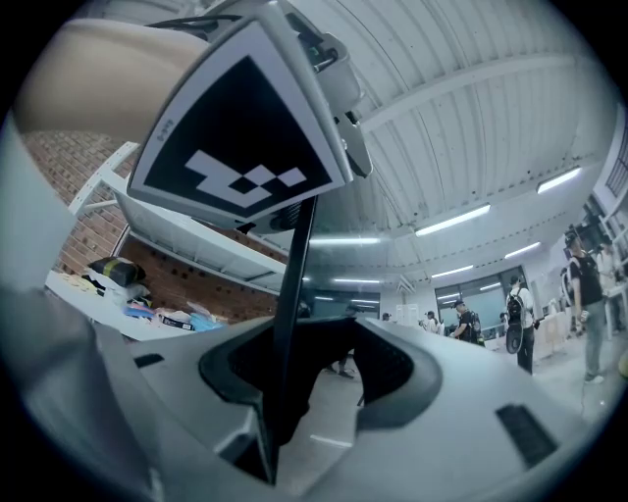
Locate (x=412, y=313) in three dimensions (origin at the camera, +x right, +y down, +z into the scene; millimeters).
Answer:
(2828, 1976, 3782)

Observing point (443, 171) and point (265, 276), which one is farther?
point (443, 171)

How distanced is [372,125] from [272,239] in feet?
4.67

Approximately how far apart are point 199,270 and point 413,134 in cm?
237.6

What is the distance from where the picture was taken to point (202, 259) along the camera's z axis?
832 millimetres

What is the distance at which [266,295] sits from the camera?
51.14 inches

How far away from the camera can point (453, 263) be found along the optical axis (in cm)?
343.8

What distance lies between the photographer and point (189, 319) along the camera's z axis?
0.55 metres

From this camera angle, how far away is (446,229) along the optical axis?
7.998ft

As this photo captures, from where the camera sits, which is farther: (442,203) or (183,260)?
(442,203)

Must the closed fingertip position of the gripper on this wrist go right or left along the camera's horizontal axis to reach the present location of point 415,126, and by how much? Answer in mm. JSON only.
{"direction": "right", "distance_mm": 1023}

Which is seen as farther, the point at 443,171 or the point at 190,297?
the point at 443,171

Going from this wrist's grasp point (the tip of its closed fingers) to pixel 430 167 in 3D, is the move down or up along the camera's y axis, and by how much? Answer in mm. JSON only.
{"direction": "up", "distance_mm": 1065}

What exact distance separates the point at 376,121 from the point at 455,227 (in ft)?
8.86

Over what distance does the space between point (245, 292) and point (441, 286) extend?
6.13 meters

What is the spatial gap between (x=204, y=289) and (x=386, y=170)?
2261 millimetres

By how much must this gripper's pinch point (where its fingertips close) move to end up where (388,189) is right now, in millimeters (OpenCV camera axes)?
(991, -863, 1788)

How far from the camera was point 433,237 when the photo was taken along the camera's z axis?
2717 mm

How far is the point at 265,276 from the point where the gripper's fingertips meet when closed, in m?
0.94

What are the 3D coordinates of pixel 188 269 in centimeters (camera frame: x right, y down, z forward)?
(-94.6, 16.0, 88.0)

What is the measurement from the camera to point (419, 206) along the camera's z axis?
2054 mm

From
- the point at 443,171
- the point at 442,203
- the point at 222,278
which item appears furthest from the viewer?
the point at 442,203

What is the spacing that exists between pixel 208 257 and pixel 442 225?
269.5cm

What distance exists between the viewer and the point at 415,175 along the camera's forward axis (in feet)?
5.30

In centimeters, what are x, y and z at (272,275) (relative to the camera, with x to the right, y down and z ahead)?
(-29.8, 18.1, 93.5)

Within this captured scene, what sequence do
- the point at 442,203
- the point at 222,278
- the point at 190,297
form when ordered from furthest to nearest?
1. the point at 442,203
2. the point at 222,278
3. the point at 190,297

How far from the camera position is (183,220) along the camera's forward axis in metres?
0.45
